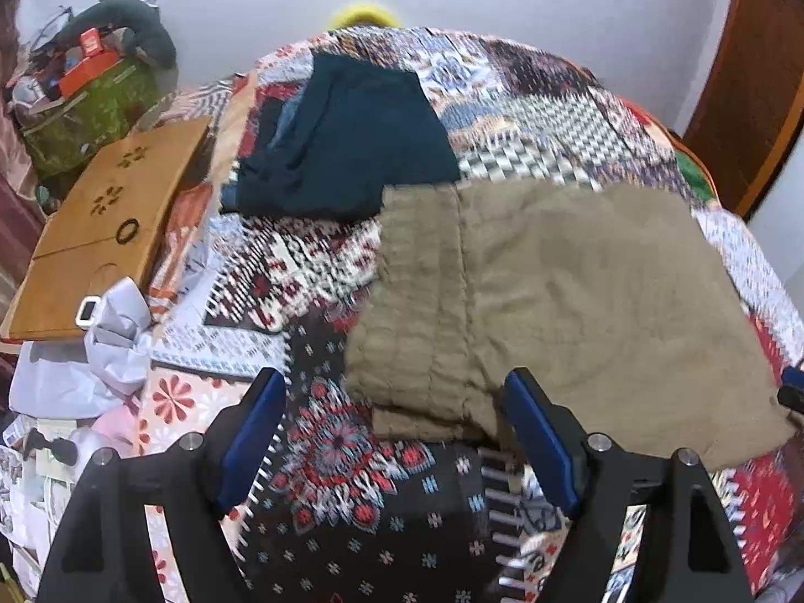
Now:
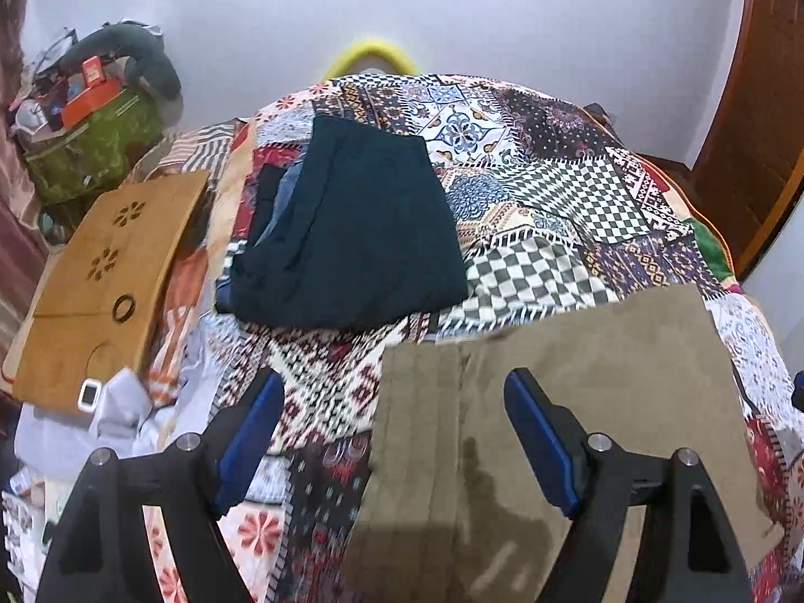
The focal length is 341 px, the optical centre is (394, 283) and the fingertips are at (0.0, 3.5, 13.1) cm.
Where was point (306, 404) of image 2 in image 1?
[308, 282]
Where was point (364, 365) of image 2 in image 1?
[364, 241]
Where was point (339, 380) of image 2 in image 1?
[340, 254]
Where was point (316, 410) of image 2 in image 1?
[318, 283]
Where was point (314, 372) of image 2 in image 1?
[315, 259]
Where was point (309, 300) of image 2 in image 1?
[311, 192]
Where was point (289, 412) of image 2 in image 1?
[290, 292]
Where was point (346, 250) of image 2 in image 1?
[345, 152]
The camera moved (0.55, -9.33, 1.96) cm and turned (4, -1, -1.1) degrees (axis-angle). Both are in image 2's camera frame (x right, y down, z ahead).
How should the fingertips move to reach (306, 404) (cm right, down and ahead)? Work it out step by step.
Match in image 1: (308, 282)
Lens distortion: too large to triangulate
Estimated depth: about 29.8 cm
Right of the camera: about -8.2 cm
Down from the camera: about 11.4 cm
From the fingertips = (right, down, depth) - fingertips = (-8.2, 11.4, 29.8) - (0.0, 3.5, 13.1) = (-8.2, 7.9, 16.7) cm
If I closed now, would that point be between the fingertips? no
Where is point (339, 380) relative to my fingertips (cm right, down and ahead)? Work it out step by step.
Match in image 1: (340, 254)
Lens distortion: small
With the camera's turn undone = (340, 254) rotated by (-4, 1, 1.1) degrees = (347, 277)
Shift in y = 277 - 380 = -103 px
Pixels from centre = 277 - 283 = -6 px
Depth = (focal length * move down - pixels from centre * move ahead) / shift = (341 * (-9.33) - (-6) * 1.96) / (-103) = (-3181.53 - (-11.76)) / (-103) = -3169.77 / (-103) = 30.8 cm
Right of the camera: about -5.1 cm
Down from the camera: about 9.1 cm
From the fingertips = (right, down, depth) - fingertips = (-5.1, 9.1, 30.8) - (0.0, 3.5, 13.1) = (-5.1, 5.6, 17.7) cm
If I closed now, would that point be between the fingertips? no
